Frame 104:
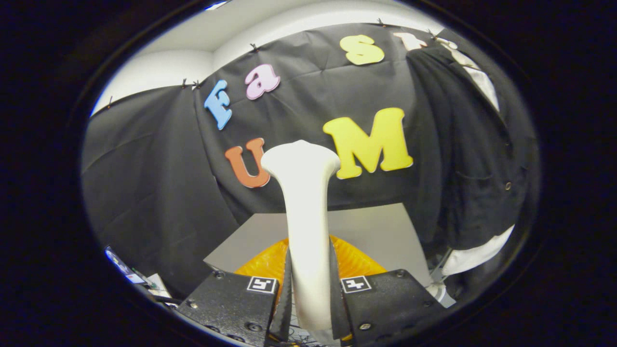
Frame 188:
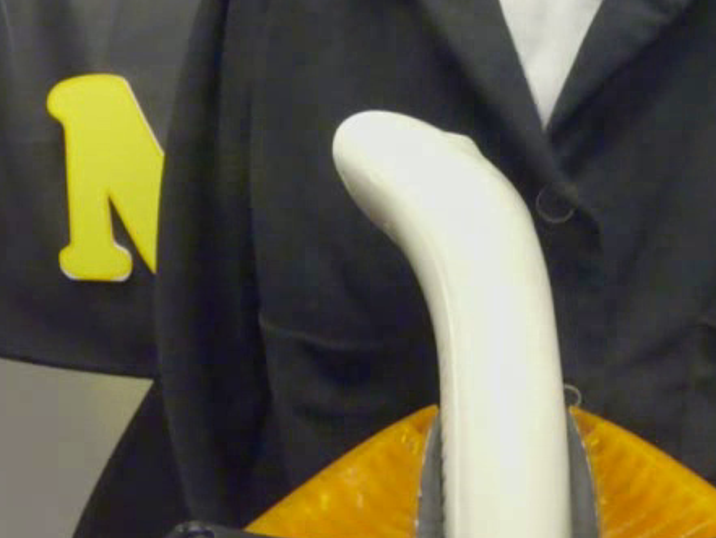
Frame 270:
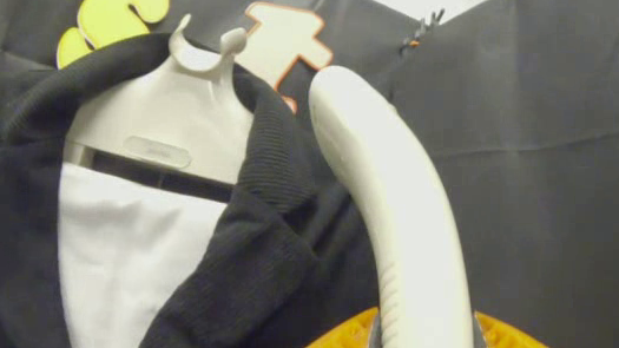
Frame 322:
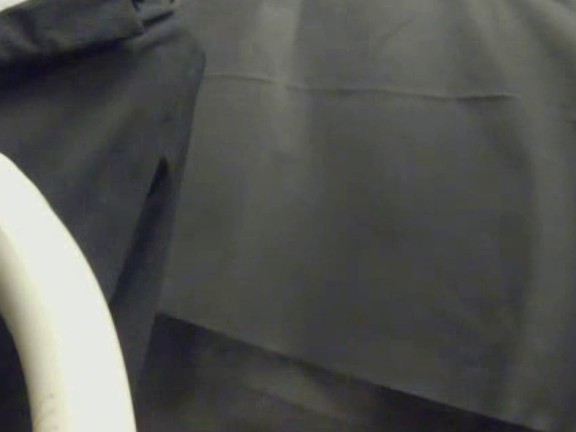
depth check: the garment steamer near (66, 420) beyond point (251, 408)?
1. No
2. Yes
1. No
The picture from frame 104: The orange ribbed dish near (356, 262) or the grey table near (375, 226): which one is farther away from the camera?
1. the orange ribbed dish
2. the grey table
2. the grey table
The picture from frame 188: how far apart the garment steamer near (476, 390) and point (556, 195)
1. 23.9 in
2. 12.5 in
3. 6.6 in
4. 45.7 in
3. 6.6 in
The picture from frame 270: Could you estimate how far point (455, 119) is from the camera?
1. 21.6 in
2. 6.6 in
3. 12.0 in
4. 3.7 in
1. 21.6 in
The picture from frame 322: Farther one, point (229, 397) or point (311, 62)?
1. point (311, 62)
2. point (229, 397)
1. point (311, 62)
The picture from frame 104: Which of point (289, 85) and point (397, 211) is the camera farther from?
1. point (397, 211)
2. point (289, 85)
2. point (289, 85)
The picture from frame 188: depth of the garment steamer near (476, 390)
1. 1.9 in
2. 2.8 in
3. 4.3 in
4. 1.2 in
3. 4.3 in
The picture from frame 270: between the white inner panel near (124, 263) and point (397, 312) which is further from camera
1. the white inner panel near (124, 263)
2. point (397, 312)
1. the white inner panel near (124, 263)
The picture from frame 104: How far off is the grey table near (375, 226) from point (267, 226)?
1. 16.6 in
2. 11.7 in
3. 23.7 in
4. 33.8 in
2. 11.7 in
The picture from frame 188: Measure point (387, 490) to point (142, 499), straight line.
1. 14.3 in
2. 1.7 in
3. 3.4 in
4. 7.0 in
1. 14.3 in
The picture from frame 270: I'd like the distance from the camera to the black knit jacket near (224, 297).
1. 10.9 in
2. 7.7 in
2. 7.7 in
